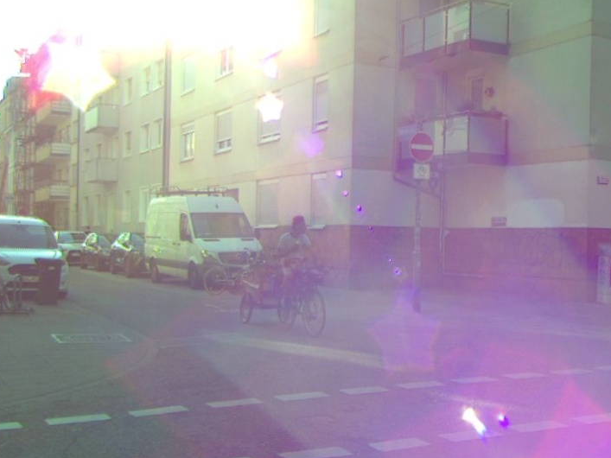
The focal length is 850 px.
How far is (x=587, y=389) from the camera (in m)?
8.21

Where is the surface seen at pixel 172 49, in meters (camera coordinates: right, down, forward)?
(-5.75, -7.53, 38.05)

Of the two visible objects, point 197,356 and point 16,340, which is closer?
point 197,356

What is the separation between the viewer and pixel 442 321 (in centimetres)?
1484

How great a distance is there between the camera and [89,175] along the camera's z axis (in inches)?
1933

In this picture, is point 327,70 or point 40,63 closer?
point 327,70

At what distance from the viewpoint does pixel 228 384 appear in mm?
8680

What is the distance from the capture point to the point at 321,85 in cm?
2482

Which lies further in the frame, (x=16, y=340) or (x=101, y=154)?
(x=101, y=154)

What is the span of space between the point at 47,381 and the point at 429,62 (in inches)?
687

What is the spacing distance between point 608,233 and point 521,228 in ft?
7.57

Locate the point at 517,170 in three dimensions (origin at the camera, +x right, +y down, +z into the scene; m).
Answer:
(5.38, -1.43, 21.19)

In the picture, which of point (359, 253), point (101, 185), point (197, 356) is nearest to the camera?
point (197, 356)

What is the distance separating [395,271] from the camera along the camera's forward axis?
23.9 meters

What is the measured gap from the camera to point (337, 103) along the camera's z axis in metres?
23.7

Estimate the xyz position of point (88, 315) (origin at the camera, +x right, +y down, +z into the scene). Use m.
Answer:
(-3.69, 1.44, 14.99)

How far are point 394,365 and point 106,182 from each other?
134 feet

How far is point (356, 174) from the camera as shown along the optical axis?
76.6 feet

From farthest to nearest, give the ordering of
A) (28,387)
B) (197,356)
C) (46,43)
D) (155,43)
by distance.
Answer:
(46,43)
(155,43)
(197,356)
(28,387)

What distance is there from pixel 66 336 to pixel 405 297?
8914 mm

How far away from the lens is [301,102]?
2601cm

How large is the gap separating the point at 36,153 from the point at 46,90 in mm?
7842

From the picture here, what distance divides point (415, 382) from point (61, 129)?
5741cm
